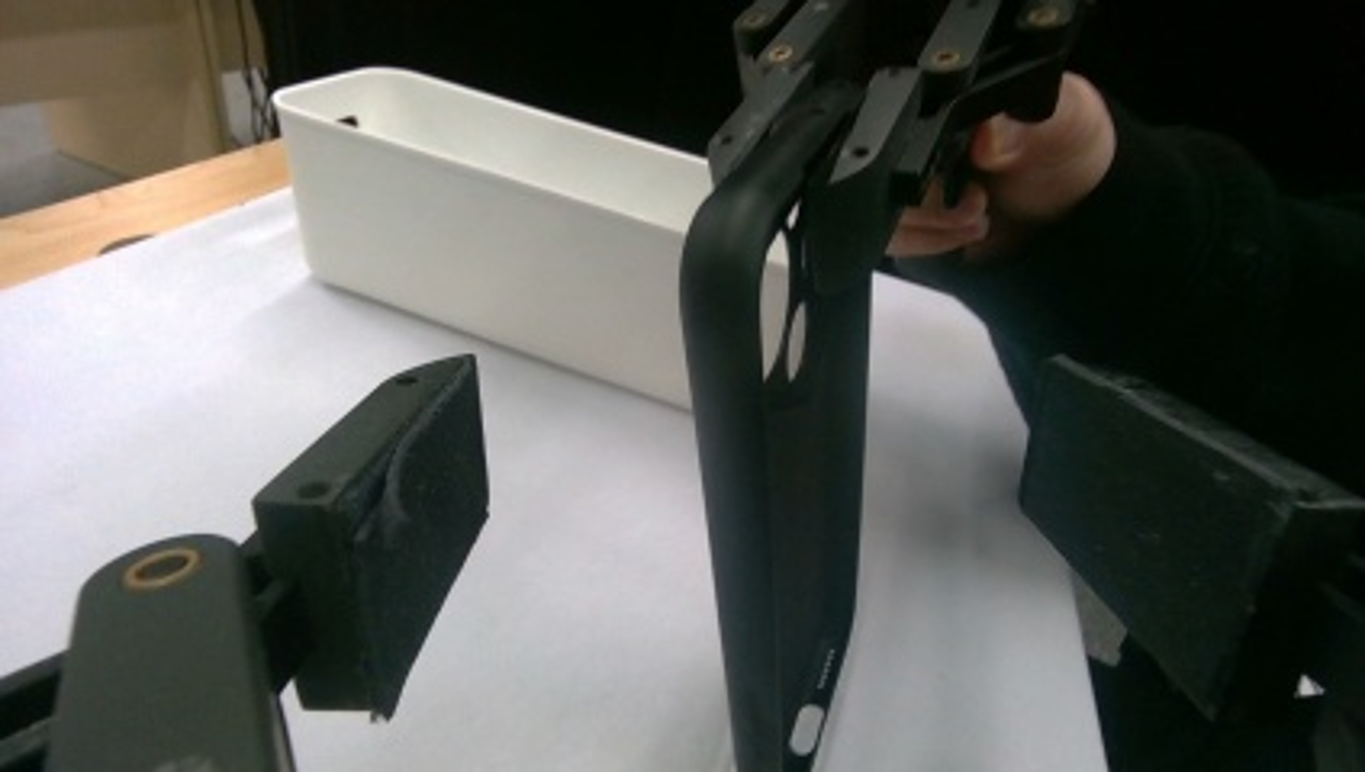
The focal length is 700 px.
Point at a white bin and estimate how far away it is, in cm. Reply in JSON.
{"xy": [494, 217], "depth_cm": 31.2}
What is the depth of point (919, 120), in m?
0.132
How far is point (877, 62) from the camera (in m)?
0.182
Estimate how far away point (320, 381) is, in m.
0.314
